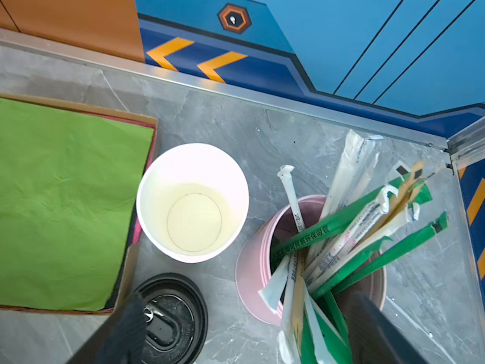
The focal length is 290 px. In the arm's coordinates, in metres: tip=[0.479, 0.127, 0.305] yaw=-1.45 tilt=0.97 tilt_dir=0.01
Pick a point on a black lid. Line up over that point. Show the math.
Black lid: pixel (171, 296)
Going straight down, the gripper lands at: (208, 310)
Gap right in the image ≈ -0.040 m
Gap up in the image ≈ 0.011 m
Image right, in the arm's axes = (cos(yaw), sin(yaw)) = (cos(-1.45), sin(-1.45)) = (0.121, -0.993)
Image up, in the arm's axes = (-sin(yaw), cos(yaw)) = (0.993, 0.121)
Move = gap right × image right + gap up × image up = -0.040 × (0.121, -0.993) + 0.011 × (0.993, 0.121) = (0.006, 0.041) m
Goal = tip + move = (0.479, 0.127) + (0.006, 0.041) = (0.485, 0.168) m
Length of the move = √(0.006² + 0.041²) = 0.041 m
Already lined up (within 0.02 m)? 0.041 ≥ 0.02, so no
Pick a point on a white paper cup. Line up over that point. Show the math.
White paper cup: pixel (194, 195)
Going straight down, the gripper lands at: (208, 310)
Gap right in the image ≈ -0.027 m
Gap up in the image ≈ 0.111 m
Image right, in the arm's axes = (cos(yaw), sin(yaw)) = (cos(-1.45), sin(-1.45)) = (0.121, -0.993)
Image up, in the arm's axes = (-sin(yaw), cos(yaw)) = (0.993, 0.121)
Move = gap right × image right + gap up × image up = -0.027 × (0.121, -0.993) + 0.111 × (0.993, 0.121) = (0.107, 0.040) m
Goal = tip + move = (0.479, 0.127) + (0.107, 0.040) = (0.586, 0.167) m
Length of the move = √(0.107² + 0.040²) = 0.114 m
Already lined up (within 0.02 m)? 0.114 ≥ 0.02, so no
